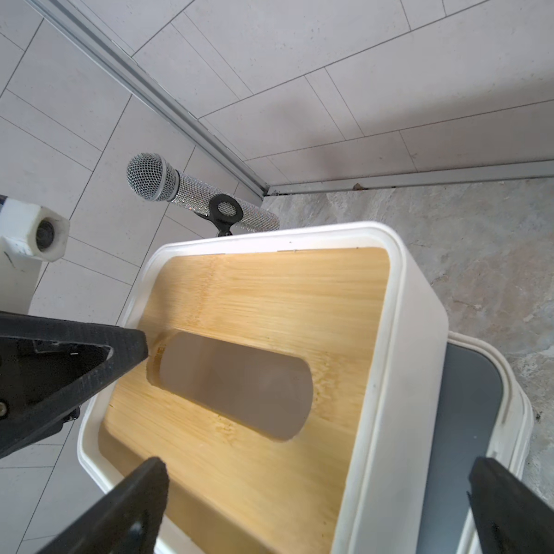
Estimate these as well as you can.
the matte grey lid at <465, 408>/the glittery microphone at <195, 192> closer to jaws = matte grey lid
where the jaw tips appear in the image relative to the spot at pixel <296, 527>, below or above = above
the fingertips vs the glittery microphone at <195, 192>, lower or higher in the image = lower
